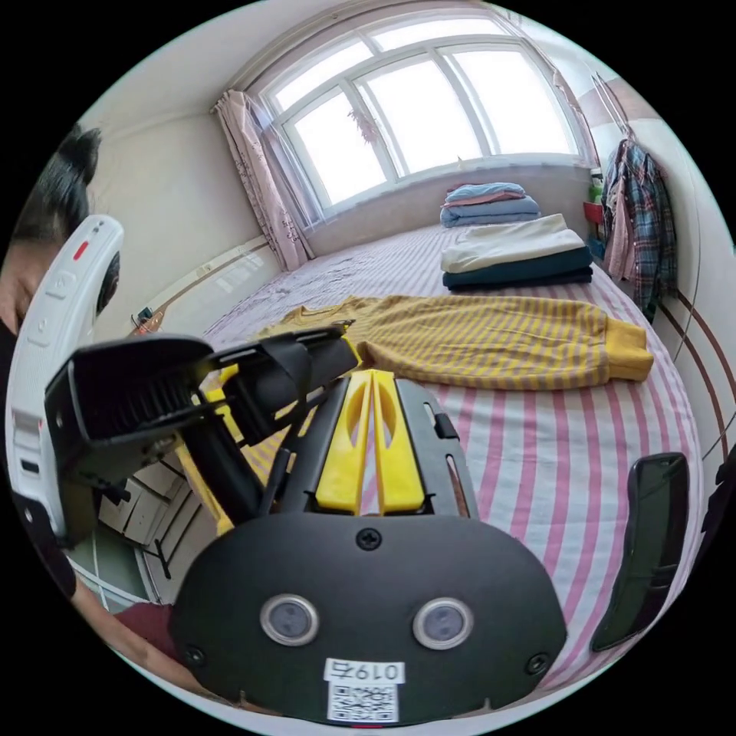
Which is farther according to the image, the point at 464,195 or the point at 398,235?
the point at 398,235

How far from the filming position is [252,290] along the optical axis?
2314 millimetres

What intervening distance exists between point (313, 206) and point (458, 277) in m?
2.834

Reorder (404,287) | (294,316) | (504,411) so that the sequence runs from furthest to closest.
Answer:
1. (294,316)
2. (404,287)
3. (504,411)

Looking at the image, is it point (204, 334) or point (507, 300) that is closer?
point (507, 300)

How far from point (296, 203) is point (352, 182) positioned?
0.775m

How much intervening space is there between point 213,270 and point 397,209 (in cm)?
216.1

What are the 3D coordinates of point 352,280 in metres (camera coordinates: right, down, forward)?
(-0.110, -0.512, 1.095)

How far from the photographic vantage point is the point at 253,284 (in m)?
2.316

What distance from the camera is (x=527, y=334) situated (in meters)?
0.327

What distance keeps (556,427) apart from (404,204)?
243.2 centimetres

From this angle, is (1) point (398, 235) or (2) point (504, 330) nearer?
(2) point (504, 330)

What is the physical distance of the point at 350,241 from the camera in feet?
7.642

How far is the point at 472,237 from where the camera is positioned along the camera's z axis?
638mm

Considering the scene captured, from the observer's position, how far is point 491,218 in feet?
3.755

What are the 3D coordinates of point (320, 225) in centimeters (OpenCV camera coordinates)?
(-65.5, -188.7, 229.5)

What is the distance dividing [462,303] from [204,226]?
3.019 m

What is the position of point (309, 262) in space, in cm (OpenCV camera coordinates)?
(-83.9, -148.8, 255.4)

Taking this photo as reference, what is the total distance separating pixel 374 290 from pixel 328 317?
0.232 meters

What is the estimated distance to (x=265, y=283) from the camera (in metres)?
2.459

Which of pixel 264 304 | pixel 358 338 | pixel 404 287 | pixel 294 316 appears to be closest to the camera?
pixel 358 338

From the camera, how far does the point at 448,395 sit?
0.323 m

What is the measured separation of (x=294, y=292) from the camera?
1.490 m
